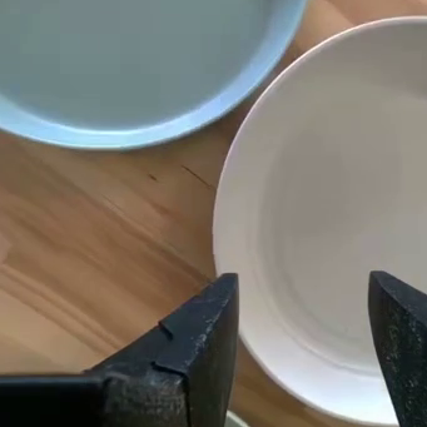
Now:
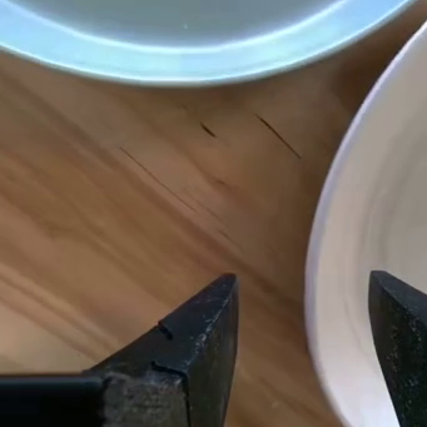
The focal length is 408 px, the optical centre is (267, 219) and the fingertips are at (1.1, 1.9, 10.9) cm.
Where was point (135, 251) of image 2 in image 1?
[114, 261]
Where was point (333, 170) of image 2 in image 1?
[219, 189]
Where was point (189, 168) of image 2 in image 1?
[144, 203]
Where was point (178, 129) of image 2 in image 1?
[134, 179]
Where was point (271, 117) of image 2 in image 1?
[191, 165]
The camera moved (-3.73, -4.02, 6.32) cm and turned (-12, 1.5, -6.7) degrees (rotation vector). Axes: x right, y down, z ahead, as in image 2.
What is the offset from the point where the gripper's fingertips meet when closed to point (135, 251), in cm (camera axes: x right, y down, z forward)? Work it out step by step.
In image 1: (114, 261)
Lens distortion: small
With the camera's turn undone = (114, 261) rotated by (12, -1.5, 6.7) degrees = (102, 156)
Parallax in y = 156 - 251 = -95 px
Pixels from centre = 156 - 219 = -63 px
Depth = (focal length × move down - pixels from centre × move ahead) / parallax = (408 × (-4.02) - (-63) × 6.32) / (-95) = (-1640.16 - (-398.16)) / (-95) = -1242 / (-95) = 13.1 cm
Right of the camera = (x - centre x) × depth / focal length = (135 - 267) × 13.1 / 408 = -4.2 cm
Down from the camera = (y - centre y) × depth / focal length = (251 - 219) × 13.1 / 408 = 1.0 cm
Offset = (right, down, depth) - fingertips = (-4.2, 1.0, 13.1) - (1.1, 1.9, 10.9) = (-5.3, -0.9, 2.2) cm
Would closing now pinch that exact spot? no
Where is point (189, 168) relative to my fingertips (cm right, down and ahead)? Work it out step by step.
In image 1: (144, 203)
Lens distortion: small
With the camera's turn undone = (144, 203) rotated by (12, -1.5, 6.7) degrees = (136, 99)
Parallax in y = 99 - 168 = -69 px
Pixels from centre = 99 - 219 = -120 px
Depth = (focal length × move down - pixels from centre × move ahead) / parallax = (408 × (-4.02) - (-120) × 6.32) / (-69) = (-1640.16 - (-758.4)) / (-69) = -881.76 / (-69) = 12.8 cm
Right of the camera = (x - centre x) × depth / focal length = (189 - 267) × 12.8 / 408 = -2.4 cm
Down from the camera = (y - centre y) × depth / focal length = (168 - 219) × 12.8 / 408 = -1.6 cm
Offset = (right, down, depth) - fingertips = (-2.4, -1.6, 12.8) - (1.1, 1.9, 10.9) = (-3.5, -3.5, 1.9) cm
Would closing now pinch that exact spot? no
